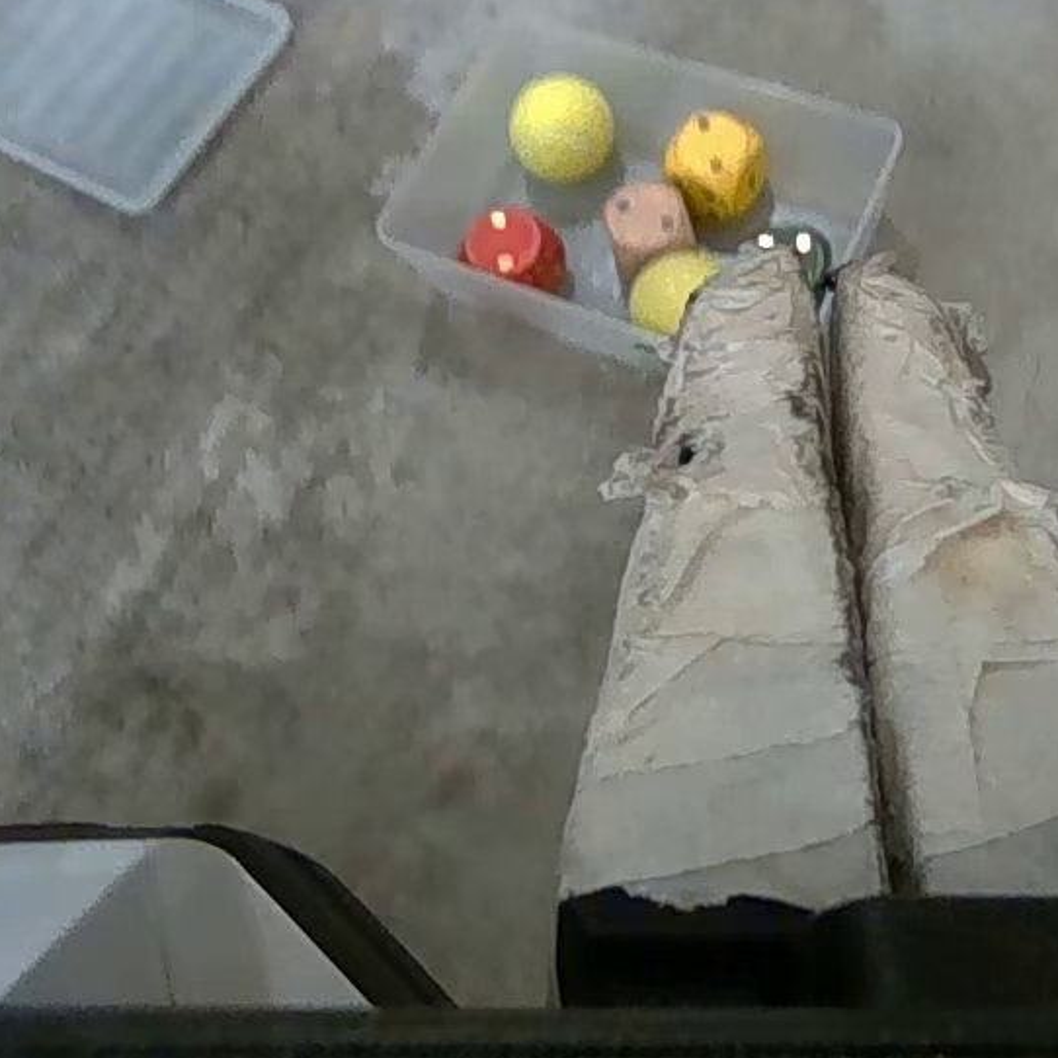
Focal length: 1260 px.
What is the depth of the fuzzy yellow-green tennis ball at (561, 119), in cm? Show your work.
Physical size ≈ 6.7 cm
Edge pixels: (561, 75), (561, 182)
Size in pixels = 182 - 75 = 107 px
Distance from the camera = focal length * physical size / size in pixels = 1260 * 6.7 / 107 = 78.9 cm
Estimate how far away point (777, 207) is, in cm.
78.3
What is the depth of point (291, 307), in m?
0.81
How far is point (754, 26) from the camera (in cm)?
86.6
